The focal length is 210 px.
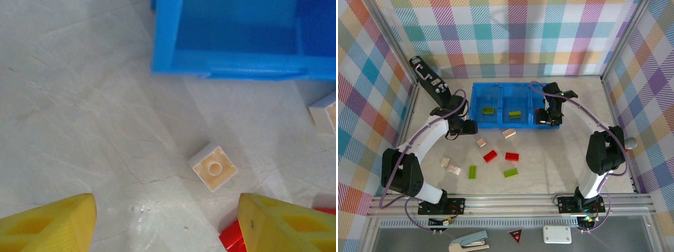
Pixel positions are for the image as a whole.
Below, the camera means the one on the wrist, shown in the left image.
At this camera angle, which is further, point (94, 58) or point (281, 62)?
point (94, 58)

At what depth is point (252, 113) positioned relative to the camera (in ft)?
0.678

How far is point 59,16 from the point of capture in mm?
173

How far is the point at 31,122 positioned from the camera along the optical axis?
0.181 metres

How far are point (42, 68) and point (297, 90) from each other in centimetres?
24.5

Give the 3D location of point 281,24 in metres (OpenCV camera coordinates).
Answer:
(0.111, -0.097, 0.195)

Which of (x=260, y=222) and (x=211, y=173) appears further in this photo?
(x=211, y=173)

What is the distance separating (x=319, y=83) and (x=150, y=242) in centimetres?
24.1

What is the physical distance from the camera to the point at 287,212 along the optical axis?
0.231 feet

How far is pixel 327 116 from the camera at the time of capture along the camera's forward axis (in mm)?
193

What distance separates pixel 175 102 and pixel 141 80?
1.51 inches

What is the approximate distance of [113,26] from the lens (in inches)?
7.06

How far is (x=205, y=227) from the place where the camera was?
0.713 ft

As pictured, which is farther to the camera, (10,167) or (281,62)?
(10,167)

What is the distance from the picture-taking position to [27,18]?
0.170 m

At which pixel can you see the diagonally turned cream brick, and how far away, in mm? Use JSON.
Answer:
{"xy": [214, 168], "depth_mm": 187}

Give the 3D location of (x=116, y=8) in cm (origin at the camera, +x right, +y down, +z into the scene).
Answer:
(-4.2, -10.3, 17.8)

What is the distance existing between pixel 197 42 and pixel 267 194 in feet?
0.571
